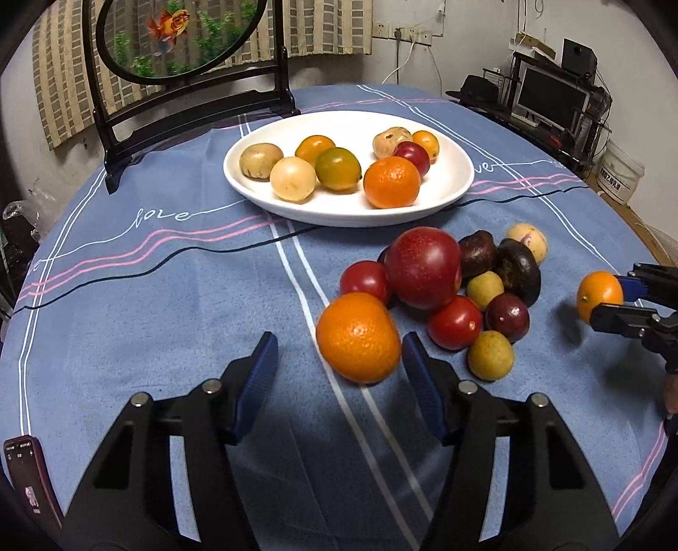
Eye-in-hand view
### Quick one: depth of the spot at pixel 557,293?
15.6 centimetres from the camera.

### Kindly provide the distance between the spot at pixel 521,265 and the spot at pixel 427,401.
They're about 10.8 centimetres apart.

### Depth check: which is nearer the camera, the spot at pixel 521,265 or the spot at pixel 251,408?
The spot at pixel 251,408 is closest.

